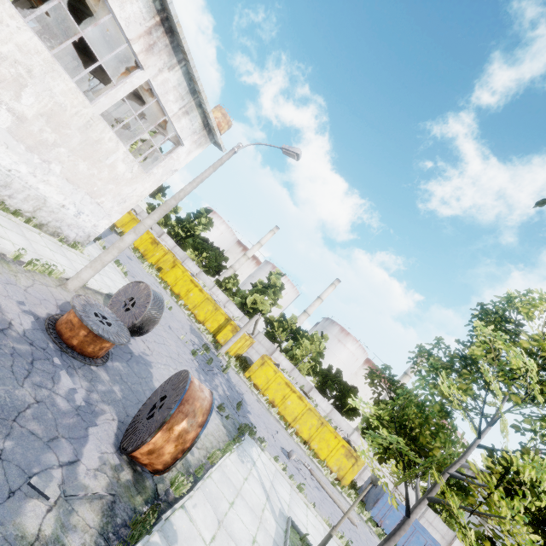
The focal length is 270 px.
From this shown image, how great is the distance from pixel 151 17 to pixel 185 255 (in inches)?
1167

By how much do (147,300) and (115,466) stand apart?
5.90 metres

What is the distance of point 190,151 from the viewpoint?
616 inches

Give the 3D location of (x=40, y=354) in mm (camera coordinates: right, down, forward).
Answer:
(-5479, 1920, 6434)

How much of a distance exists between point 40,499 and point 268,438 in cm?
1375

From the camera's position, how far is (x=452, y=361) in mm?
8266

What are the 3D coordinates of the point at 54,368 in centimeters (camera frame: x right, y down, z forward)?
(-517, 225, 645)

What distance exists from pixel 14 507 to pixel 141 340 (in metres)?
8.48

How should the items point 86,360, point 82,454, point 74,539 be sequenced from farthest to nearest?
1. point 86,360
2. point 82,454
3. point 74,539

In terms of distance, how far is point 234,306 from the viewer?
34.8 metres

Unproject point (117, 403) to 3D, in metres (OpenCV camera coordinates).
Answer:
(-4.16, 3.50, 7.29)

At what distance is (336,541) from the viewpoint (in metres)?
11.9

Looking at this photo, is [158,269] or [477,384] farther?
[158,269]

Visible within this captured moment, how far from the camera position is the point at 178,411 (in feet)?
19.2

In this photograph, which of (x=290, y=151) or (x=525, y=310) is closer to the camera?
(x=525, y=310)

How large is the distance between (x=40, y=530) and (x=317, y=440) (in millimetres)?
22281

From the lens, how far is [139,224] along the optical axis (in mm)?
10867

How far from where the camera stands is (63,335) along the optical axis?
7.42 m

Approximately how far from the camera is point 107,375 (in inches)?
311

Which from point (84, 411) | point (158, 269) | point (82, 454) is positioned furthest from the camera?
point (158, 269)

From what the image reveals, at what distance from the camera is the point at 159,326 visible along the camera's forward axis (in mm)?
15891

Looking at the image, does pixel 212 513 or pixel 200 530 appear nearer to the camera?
pixel 200 530

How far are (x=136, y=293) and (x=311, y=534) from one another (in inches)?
459
